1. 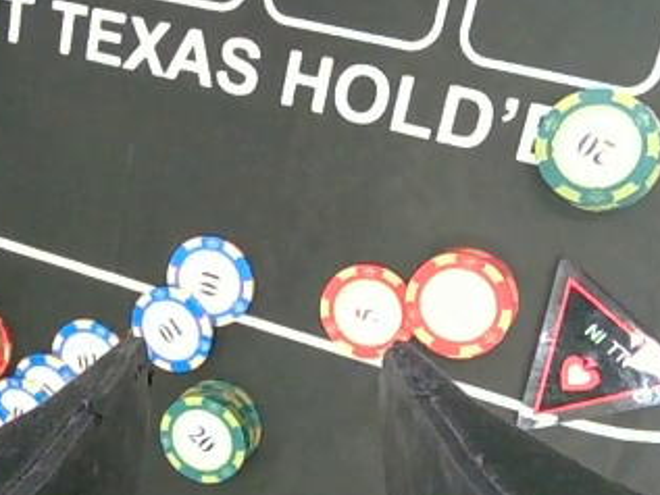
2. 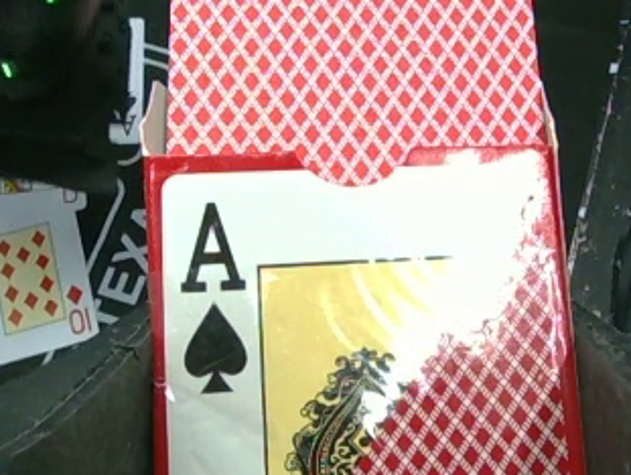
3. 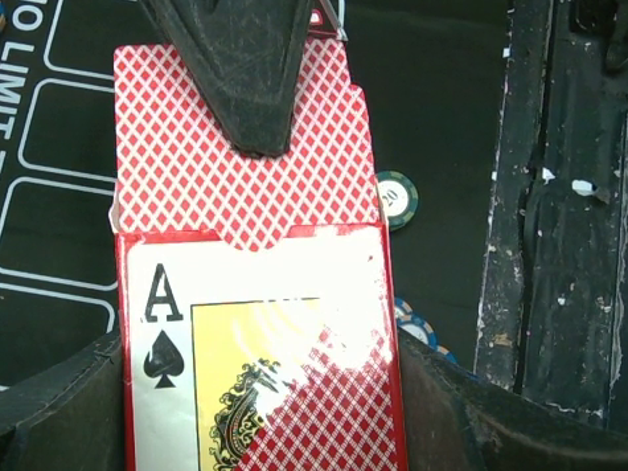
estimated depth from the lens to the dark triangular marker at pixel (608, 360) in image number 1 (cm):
31
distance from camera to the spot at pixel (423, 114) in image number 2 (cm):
13
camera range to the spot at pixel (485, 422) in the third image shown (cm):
8
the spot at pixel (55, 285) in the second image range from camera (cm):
45
